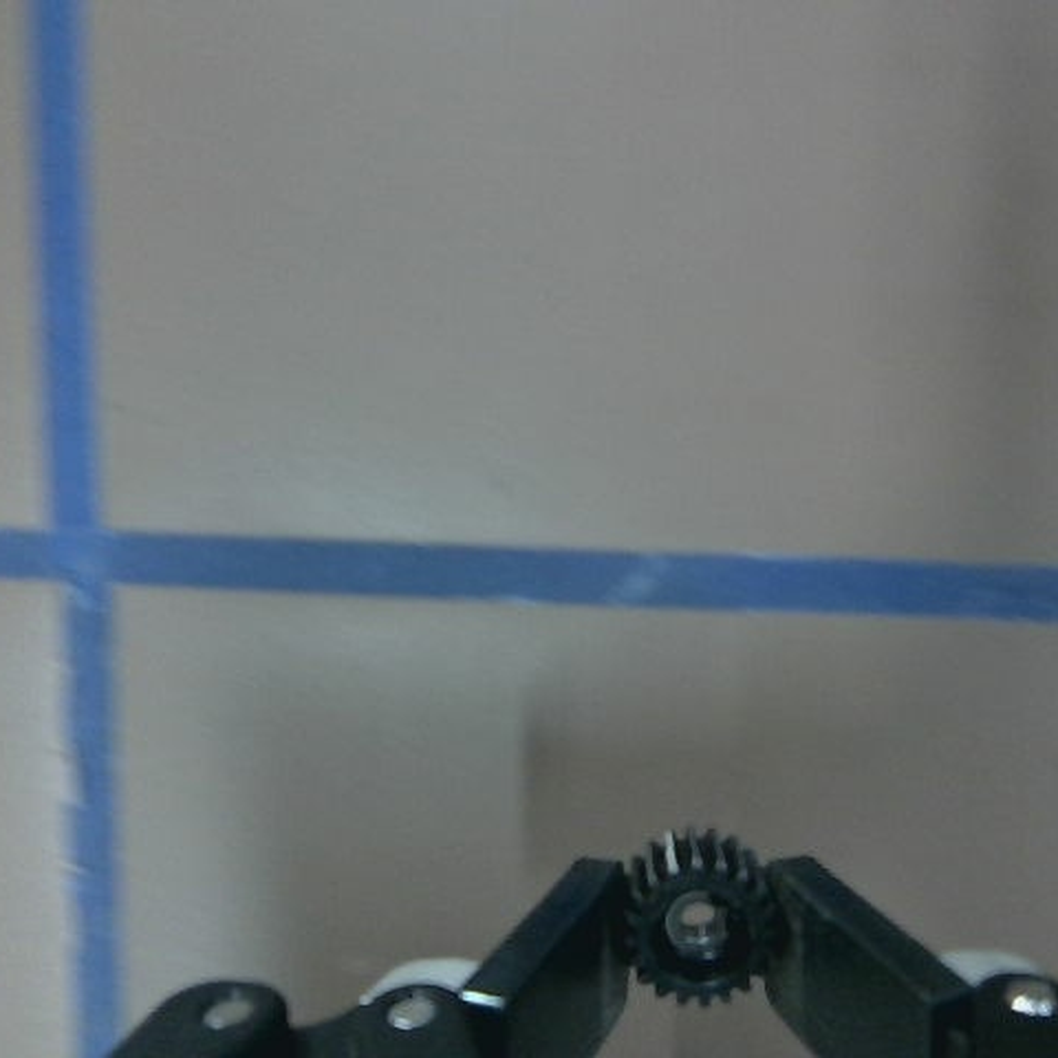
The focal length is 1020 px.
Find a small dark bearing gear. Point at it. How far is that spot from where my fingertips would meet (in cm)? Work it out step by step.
Where the fingertips would meet: pixel (691, 898), depth ≈ 16.0 cm
Small dark bearing gear: pixel (702, 920), depth ≈ 14.3 cm
Forward = object depth − fingertip depth = 14.3 − 16.0 = -1.7 cm
Right of the fingertips ≈ 0.0 cm
Down from the fingertips ≈ -0.3 cm
Straight-line distance = √(forward² + right² + down²) = √((-1.7)² + 0.0² + (-0.3)²) = 1.7 cm
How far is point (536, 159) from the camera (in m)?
0.19
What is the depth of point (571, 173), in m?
0.19
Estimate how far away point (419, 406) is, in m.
0.19
